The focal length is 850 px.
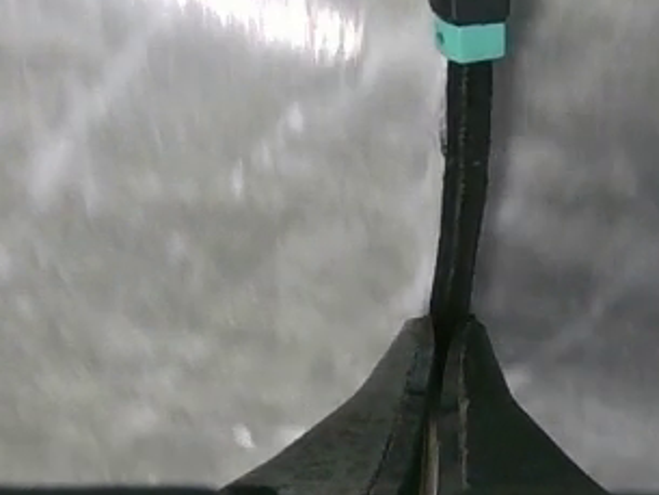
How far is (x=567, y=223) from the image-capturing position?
0.133 metres

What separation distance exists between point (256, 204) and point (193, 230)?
0.013 meters

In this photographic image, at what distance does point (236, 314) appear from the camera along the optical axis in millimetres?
161

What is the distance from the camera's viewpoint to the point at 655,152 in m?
0.123

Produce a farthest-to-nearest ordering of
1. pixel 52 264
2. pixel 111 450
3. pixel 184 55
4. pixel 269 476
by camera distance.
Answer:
pixel 111 450 → pixel 52 264 → pixel 184 55 → pixel 269 476

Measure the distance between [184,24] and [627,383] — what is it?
96 millimetres

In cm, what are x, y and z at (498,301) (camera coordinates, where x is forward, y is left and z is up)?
(14.5, -2.9, -0.9)

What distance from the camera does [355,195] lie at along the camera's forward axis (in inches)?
5.55

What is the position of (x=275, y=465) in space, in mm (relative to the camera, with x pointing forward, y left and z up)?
(88, 5, -22)

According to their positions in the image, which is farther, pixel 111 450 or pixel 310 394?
pixel 111 450

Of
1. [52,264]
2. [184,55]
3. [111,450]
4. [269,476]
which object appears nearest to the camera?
[269,476]

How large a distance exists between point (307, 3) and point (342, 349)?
65 millimetres

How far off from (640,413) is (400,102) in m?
0.073

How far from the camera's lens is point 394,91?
0.129 meters

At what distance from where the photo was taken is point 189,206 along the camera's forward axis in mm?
151

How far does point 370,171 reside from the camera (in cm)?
13.8

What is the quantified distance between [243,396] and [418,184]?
0.202 ft

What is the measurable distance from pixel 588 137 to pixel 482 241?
0.084ft

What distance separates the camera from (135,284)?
6.45 inches

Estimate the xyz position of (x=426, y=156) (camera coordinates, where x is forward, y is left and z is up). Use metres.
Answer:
(0.134, -0.015, 0.014)

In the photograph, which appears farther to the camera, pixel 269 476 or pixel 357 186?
pixel 357 186

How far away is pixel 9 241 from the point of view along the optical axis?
0.544 feet

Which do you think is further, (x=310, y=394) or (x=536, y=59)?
(x=310, y=394)
